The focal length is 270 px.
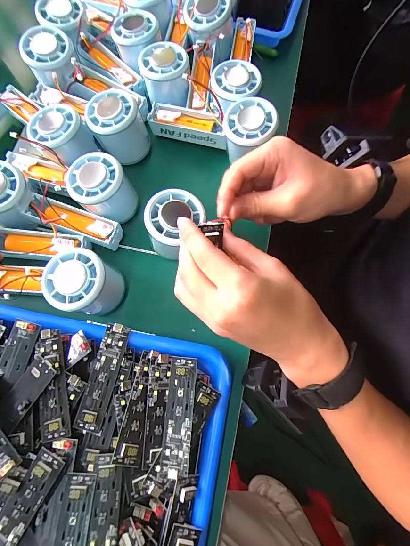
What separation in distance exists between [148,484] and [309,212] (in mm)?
268

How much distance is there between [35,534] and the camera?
209 mm

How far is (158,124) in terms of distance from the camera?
32.3 centimetres

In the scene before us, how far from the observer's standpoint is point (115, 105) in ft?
0.931

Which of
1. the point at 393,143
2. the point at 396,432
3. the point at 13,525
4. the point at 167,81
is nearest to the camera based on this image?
the point at 13,525

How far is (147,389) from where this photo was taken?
24.5cm

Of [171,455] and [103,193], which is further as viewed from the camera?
[103,193]

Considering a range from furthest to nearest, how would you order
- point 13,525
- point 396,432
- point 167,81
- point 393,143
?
point 393,143 > point 167,81 > point 396,432 > point 13,525

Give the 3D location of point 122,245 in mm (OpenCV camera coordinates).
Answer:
(-96, -32, 310)

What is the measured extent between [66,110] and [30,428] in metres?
0.315

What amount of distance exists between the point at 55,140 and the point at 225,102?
18.5 cm

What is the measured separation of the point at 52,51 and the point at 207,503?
492 millimetres

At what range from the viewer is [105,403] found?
239 millimetres

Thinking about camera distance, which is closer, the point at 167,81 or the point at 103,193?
the point at 103,193

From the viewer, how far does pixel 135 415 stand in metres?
0.236

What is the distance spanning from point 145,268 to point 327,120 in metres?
0.855

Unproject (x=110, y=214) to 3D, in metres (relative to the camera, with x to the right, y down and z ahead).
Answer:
(-0.102, -0.063, 0.288)

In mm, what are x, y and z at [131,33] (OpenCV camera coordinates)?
(-87, -282, 315)

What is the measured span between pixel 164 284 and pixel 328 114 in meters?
0.840

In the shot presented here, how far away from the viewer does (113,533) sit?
0.693 feet

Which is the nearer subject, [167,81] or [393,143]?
[167,81]

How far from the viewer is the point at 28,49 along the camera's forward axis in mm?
309

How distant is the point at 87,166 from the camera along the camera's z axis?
10.62 inches
